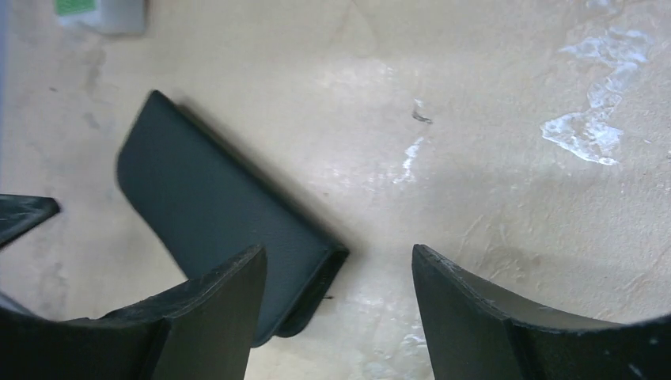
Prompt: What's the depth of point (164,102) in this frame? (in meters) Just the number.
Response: 0.275

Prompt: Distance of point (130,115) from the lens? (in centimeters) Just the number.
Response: 34.5

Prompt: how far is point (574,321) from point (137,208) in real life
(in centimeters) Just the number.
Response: 30.2

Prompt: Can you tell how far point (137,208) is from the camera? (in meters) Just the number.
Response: 0.280

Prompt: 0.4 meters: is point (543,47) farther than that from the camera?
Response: no

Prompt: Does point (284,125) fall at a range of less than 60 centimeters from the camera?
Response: yes

